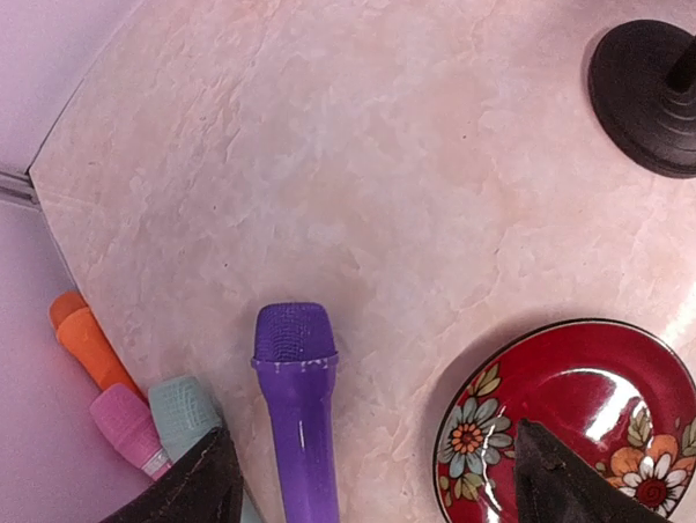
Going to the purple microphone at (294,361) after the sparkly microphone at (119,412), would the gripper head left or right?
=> right
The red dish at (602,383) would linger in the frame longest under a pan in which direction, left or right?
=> right
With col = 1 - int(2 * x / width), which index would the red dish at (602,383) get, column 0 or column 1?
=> column 0
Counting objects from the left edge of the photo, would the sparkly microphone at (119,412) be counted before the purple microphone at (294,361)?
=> yes
